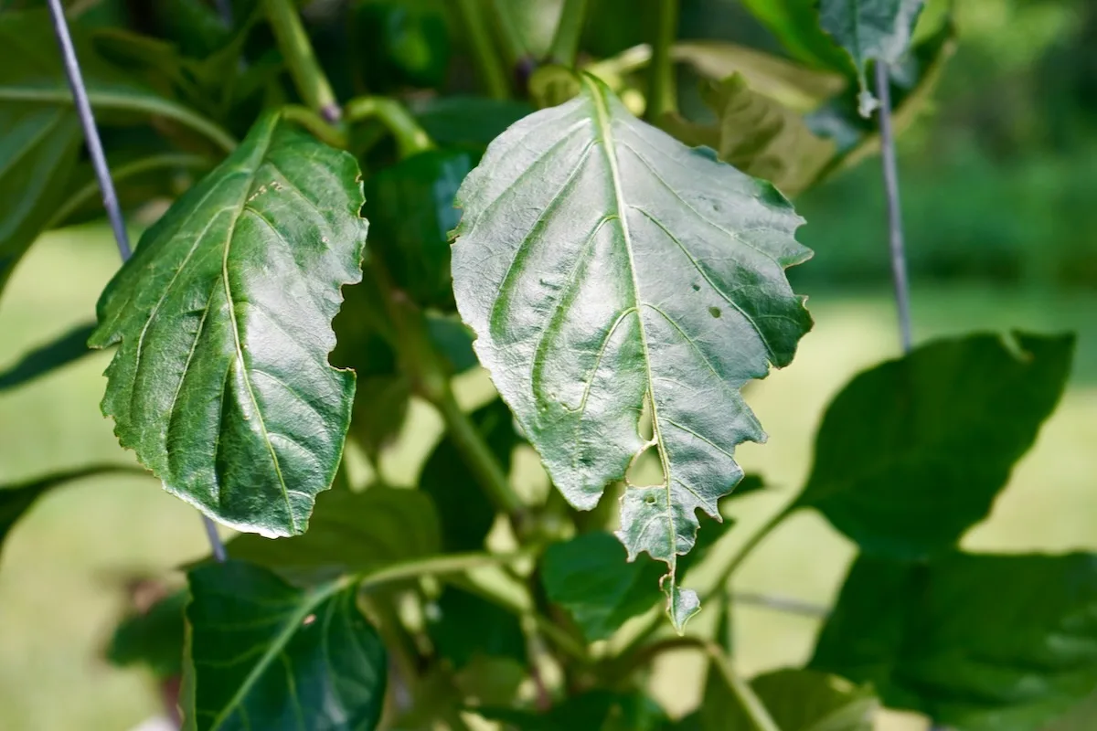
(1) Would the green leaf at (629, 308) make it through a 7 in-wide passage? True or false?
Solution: True.
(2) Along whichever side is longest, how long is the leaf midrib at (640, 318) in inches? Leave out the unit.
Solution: 4.8
